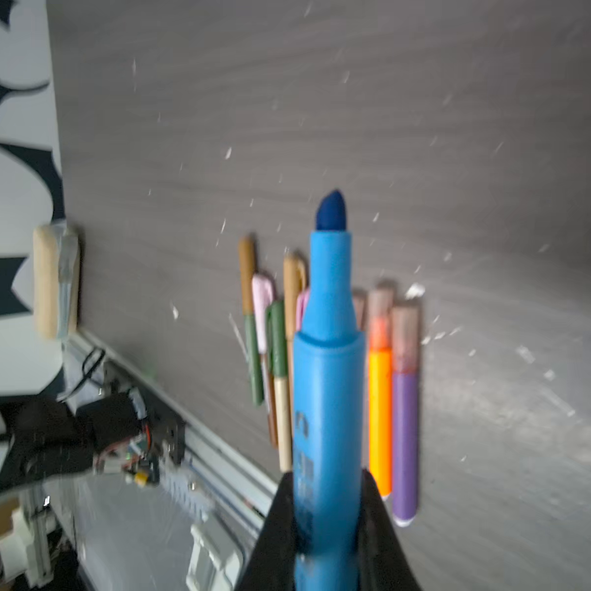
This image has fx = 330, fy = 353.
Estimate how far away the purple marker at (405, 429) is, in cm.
20.0
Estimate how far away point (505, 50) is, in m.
0.154
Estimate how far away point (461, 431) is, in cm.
19.4
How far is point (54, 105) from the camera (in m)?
0.493
